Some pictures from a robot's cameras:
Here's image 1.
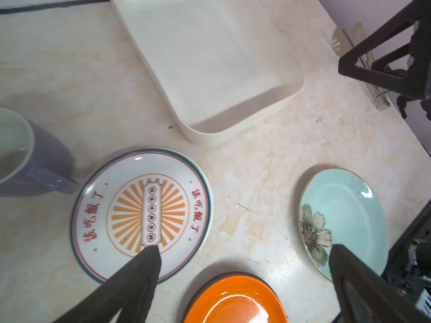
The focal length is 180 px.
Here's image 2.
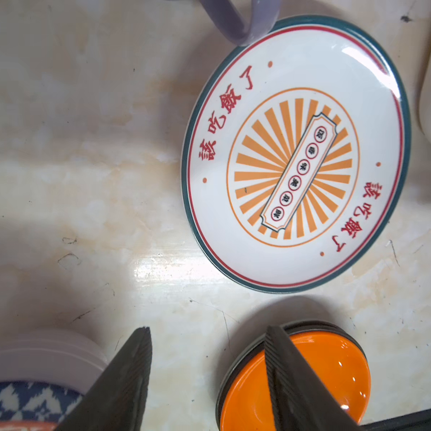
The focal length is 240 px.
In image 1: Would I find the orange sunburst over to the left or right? left
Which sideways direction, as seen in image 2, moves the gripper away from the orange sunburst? left
